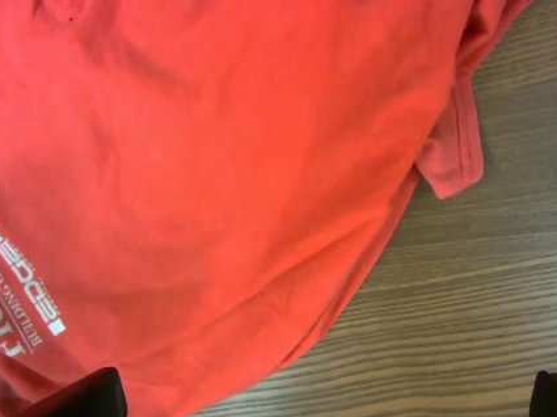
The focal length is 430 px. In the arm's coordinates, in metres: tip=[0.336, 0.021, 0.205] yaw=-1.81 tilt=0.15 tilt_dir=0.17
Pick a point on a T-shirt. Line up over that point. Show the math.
T-shirt: at (181, 146)
Going straight down, the gripper lands at: (356, 198)
Error right in the picture ~ -0.126 m
Error up in the picture ~ 0.034 m
Picture right, in the arm's axes = (cos(yaw), sin(yaw)) = (cos(-1.81), sin(-1.81)) = (-0.237, -0.972)
Picture up, in the arm's axes = (-sin(yaw), cos(yaw)) = (0.972, -0.237)
Move = error right * picture right + error up * picture up = -0.126 * (-0.237, -0.972) + 0.034 * (0.972, -0.237) = (0.063, 0.114) m
Target = tip + move = (0.336, 0.021) + (0.063, 0.114) = (0.399, 0.135) m
Length of the move = sqrt(0.063**2 + 0.114**2) = 0.130 m
Lined up before the move (within 0.02 m)? 0.130 >= 0.02, so no
